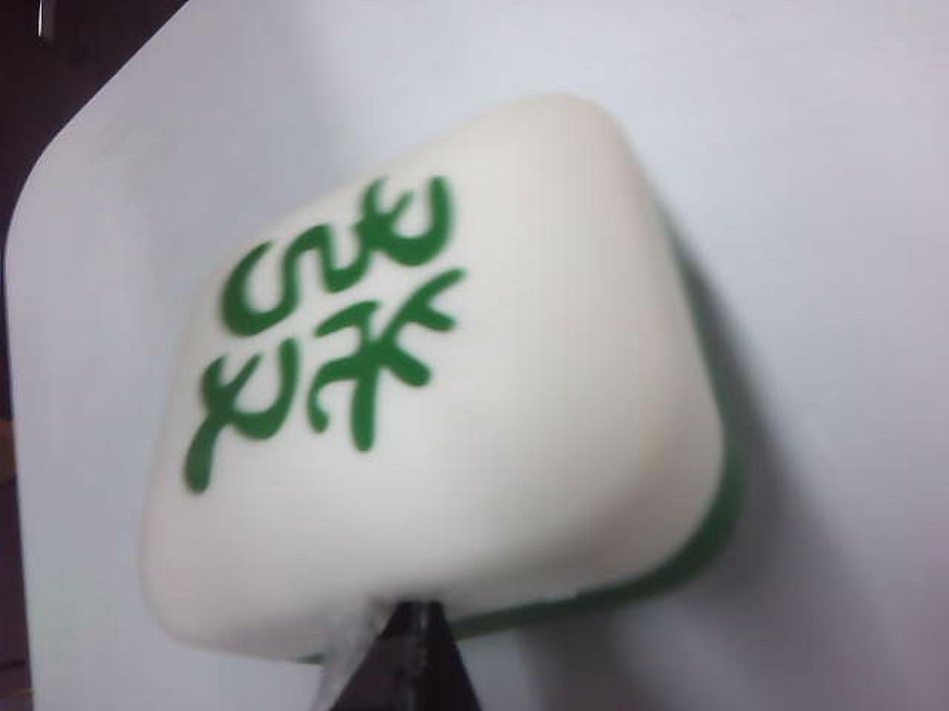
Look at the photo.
Prompt: With 4 cm more along my pointing direction, would I still be short of the foam mahjong at pixel (445, 385)?
Response: No

Prompt: how much left or right till im lined up with the foam mahjong at pixel (445, 385)
Measure in centimeters. Reply in plain English.
Response: In the left-right direction, the foam mahjong at pixel (445, 385) is displaced from the claw by 0.3 cm to the right.

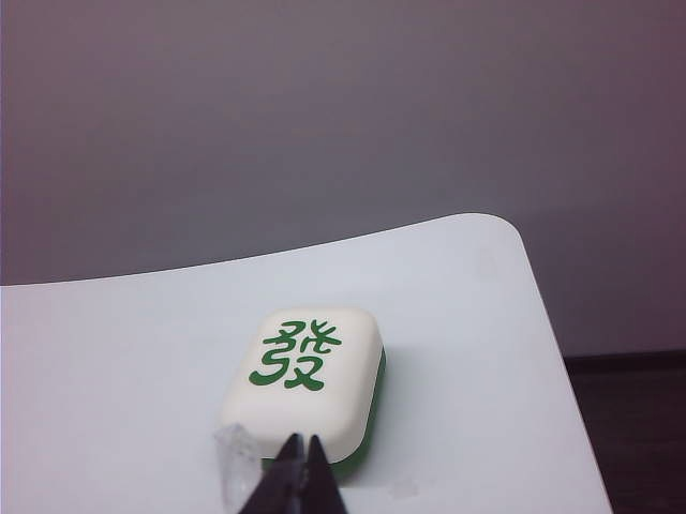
Prompt: With 6 cm more along my pointing direction, would I still be short of the foam mahjong at pixel (306, 389)?
Response: Yes

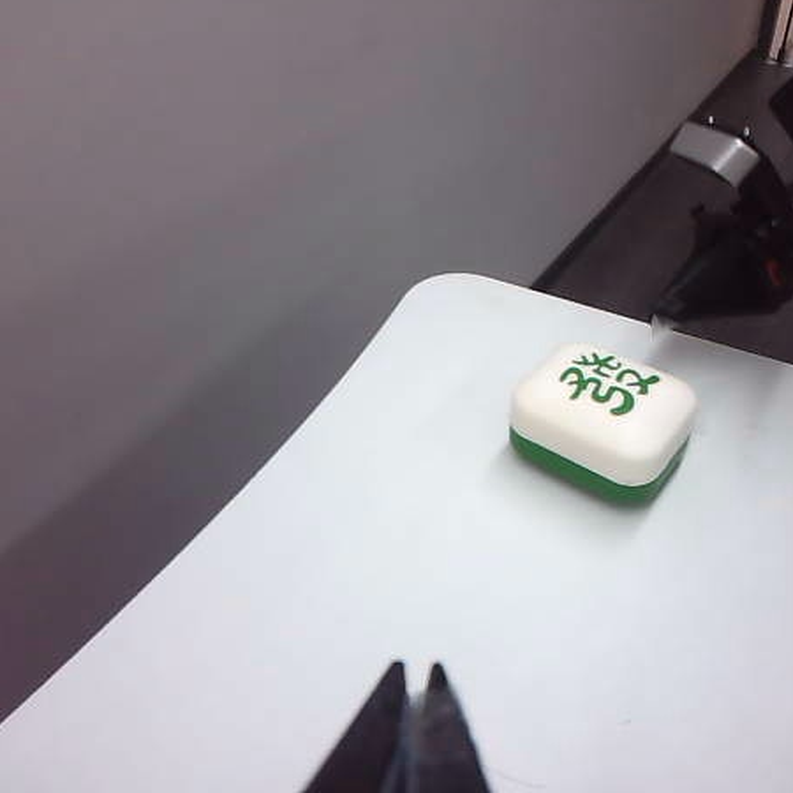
Prompt: With 70 cm more along my pointing direction, would I still be short of the foam mahjong at pixel (603, 420)?
Response: No

